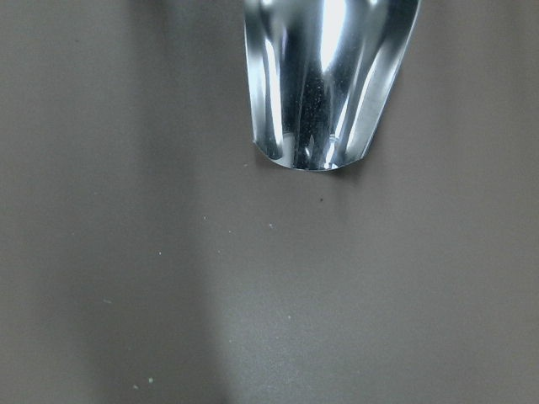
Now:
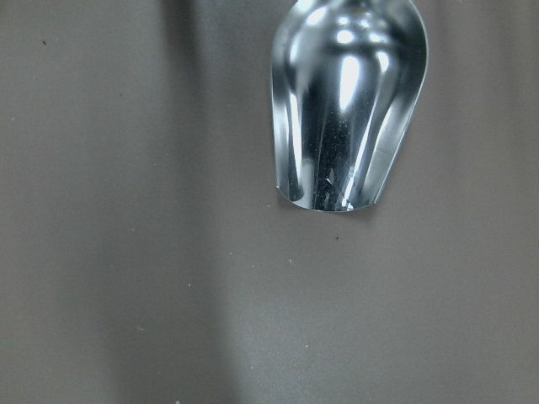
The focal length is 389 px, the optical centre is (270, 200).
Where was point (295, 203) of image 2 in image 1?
[274, 161]
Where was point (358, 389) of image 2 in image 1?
[344, 361]
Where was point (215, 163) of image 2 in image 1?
[185, 118]
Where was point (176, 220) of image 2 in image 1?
[143, 182]
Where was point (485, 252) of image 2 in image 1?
[481, 214]
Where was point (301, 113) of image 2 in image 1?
[278, 61]
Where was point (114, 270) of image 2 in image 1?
[77, 238]
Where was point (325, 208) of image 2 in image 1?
[308, 166]
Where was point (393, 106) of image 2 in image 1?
[382, 48]
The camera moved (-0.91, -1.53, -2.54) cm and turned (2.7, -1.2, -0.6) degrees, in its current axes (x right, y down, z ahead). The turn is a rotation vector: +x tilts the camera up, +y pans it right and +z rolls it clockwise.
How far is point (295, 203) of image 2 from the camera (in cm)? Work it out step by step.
Same point in image 1: (274, 161)
Lens distortion: small
Corrected for the turn = (274, 161) rotated by (-2.7, 1.2, 0.6) degrees = (282, 180)
Shift in y = 180 - 203 = -23 px
Pixels from centre = 180 - 200 = -20 px
Depth = (focal length * move down - pixels from centre * move ahead) / shift = (389 * (-1.53) - (-20) * (-2.54)) / (-23) = (-595.17 - 50.8) / (-23) = -645.97 / (-23) = 28.1 cm
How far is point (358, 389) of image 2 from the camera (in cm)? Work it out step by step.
Same point in image 1: (344, 361)
Lens distortion: small
Corrected for the turn = (344, 361) rotated by (-2.7, 1.2, 0.6) degrees = (352, 384)
Shift in x = 352 - 358 = -6 px, too small to triangulate
Depth ~ 28.7 cm
